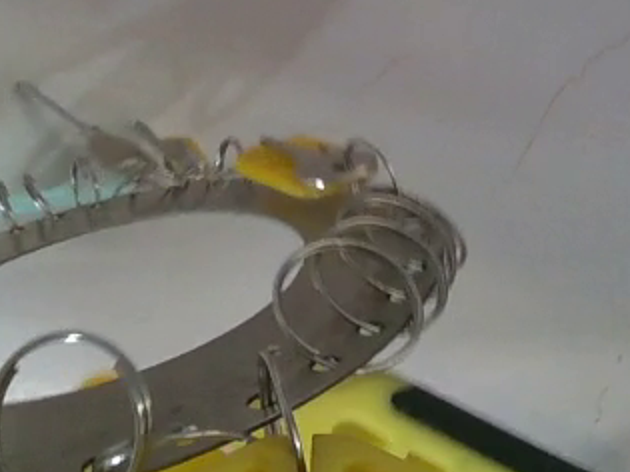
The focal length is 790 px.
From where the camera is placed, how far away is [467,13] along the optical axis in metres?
0.371

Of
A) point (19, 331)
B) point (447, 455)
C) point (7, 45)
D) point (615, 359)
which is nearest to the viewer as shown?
point (447, 455)

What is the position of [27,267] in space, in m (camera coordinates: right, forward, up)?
(-0.101, 0.273, -0.011)

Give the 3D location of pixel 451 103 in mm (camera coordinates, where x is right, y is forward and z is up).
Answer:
(65, 377, 64)

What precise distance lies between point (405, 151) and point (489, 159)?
0.190ft

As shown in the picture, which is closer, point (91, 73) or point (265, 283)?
point (91, 73)

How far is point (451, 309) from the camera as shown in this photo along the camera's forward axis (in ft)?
1.337

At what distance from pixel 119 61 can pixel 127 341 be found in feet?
0.348

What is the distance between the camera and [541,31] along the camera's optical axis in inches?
15.90

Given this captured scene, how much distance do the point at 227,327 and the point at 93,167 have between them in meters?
0.090

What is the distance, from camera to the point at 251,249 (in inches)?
12.86

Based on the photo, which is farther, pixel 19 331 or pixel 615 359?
pixel 615 359

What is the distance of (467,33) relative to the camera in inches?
14.71

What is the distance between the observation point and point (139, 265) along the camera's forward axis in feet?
0.979

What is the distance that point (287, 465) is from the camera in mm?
84

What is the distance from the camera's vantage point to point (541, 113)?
0.417 m

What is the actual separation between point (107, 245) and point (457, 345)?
203 mm

